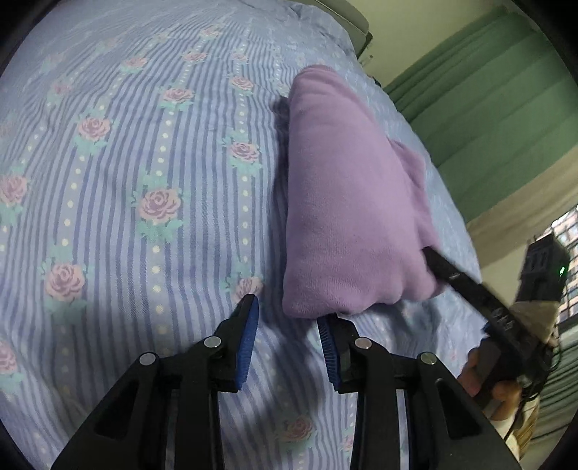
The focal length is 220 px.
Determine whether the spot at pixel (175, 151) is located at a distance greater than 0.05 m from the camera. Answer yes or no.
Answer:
Yes
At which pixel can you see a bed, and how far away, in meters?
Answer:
(126, 163), 0.081 m
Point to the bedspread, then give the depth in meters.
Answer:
(126, 181), 0.080 m
